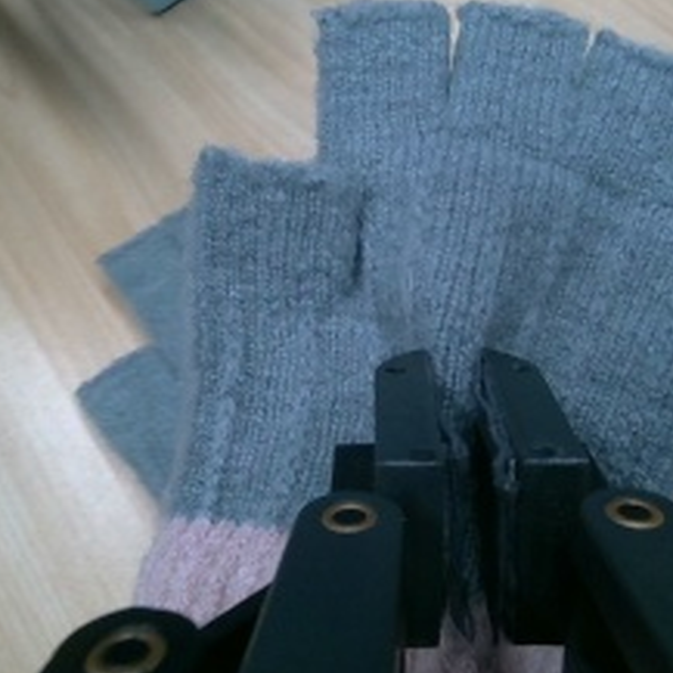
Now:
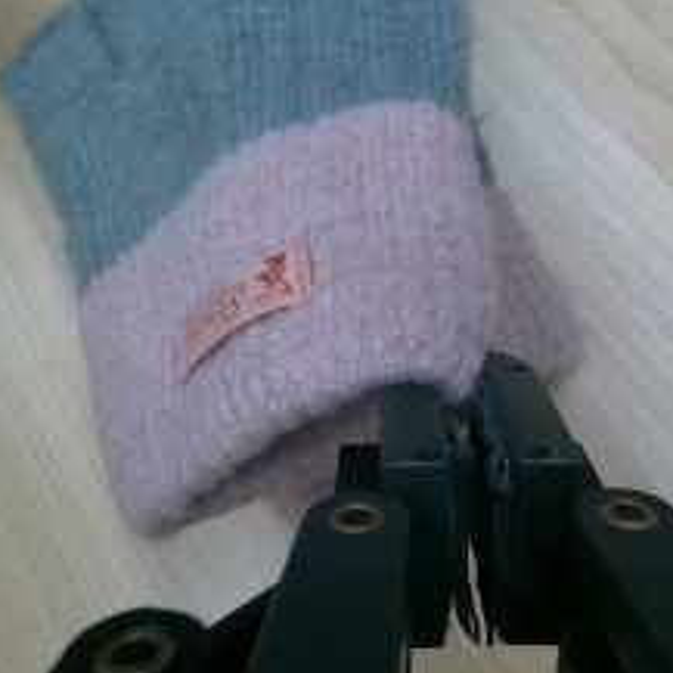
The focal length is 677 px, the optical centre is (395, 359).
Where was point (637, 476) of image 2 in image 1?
hidden
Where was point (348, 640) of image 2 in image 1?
on the gripper
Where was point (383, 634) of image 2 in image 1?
on the gripper
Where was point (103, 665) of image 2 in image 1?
on the gripper
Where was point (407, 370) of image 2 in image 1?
hidden
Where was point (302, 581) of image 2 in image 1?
on the gripper
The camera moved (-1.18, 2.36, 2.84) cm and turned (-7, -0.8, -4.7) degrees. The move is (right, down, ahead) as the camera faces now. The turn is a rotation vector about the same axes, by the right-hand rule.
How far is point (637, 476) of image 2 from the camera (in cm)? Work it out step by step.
Match in image 1: hidden, so can't triangulate
Depth by eye: about 15.9 cm
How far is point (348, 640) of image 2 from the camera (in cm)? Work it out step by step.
Match in image 1: it moves with the camera, so can't triangulate
Depth by eye: about 5.3 cm
